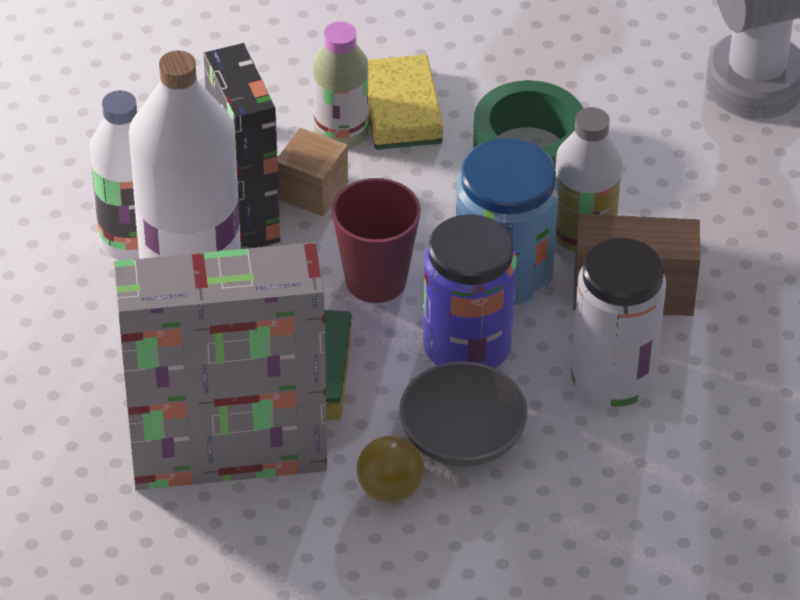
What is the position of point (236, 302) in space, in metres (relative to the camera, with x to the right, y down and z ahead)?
(-0.130, 0.002, 2.318)

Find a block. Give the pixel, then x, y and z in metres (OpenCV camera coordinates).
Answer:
(312,171), at (-0.080, -0.117, 2.662)

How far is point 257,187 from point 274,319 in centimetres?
29.3

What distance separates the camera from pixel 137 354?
92.44 inches

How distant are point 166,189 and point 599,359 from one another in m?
0.396

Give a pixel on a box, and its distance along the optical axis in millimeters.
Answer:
[224,364], 2371 millimeters

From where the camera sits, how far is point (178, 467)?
246.1 centimetres

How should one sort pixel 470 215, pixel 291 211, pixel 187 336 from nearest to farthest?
pixel 187 336 → pixel 470 215 → pixel 291 211

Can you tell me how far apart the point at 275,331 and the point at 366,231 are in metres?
0.303

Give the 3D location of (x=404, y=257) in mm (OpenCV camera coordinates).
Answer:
(4, -38, 2582)

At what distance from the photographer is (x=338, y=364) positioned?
2532 millimetres

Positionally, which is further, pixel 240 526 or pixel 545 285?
pixel 545 285

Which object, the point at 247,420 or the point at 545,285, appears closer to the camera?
the point at 247,420

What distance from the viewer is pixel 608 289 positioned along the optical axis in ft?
7.992

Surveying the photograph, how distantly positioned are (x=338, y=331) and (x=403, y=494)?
18.7 cm

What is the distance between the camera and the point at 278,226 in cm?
265.4

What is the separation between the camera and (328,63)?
2.684 m

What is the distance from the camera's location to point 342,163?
2.690 meters

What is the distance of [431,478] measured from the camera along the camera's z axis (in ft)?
8.161
